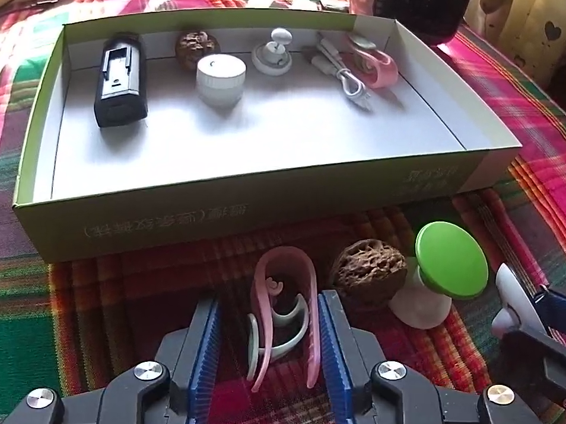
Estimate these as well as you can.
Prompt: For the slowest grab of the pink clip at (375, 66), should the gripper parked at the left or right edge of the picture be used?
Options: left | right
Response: left

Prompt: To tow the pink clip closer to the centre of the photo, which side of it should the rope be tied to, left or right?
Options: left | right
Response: left

